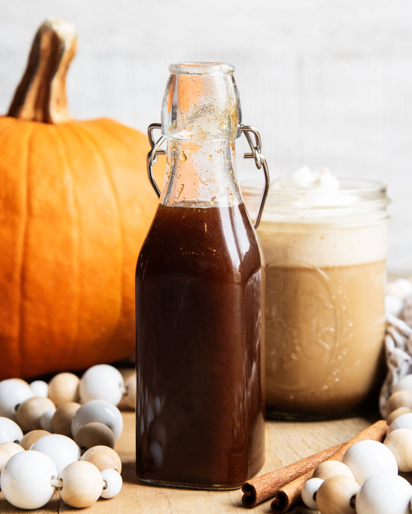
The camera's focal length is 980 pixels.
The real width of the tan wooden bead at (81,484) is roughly 0.020 metres.
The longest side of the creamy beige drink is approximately 0.123 metres.
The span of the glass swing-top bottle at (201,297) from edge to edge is 0.056 metres.
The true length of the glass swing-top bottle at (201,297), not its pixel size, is 0.188 metres.
